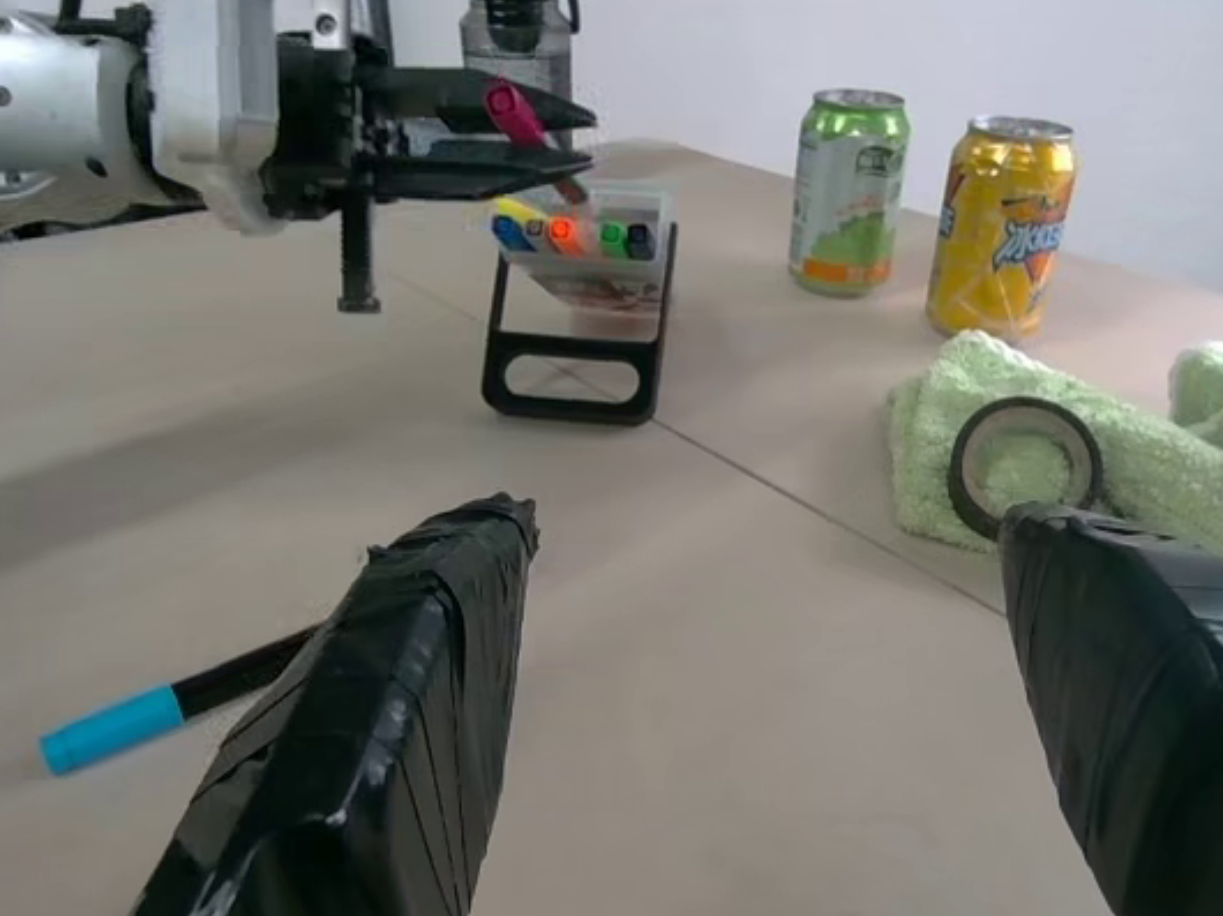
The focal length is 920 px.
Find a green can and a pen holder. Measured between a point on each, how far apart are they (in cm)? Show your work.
Green can: pixel (854, 130), depth ≈ 48.9 cm
Pen holder: pixel (603, 254), depth ≈ 37.2 cm
Gap across the image ≈ 15.7 cm
Depth gap = 48.9 - 37.2 = 11.7 cm
Straight-line distance = √(gap across the image² + depth gap²) = √(15.7² + 11.7²) = 19.6 cm
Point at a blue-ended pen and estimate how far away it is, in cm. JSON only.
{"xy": [137, 718], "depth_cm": 23.7}
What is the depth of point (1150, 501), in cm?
30.7
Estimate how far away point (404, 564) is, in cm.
7.7
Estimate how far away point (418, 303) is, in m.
0.502
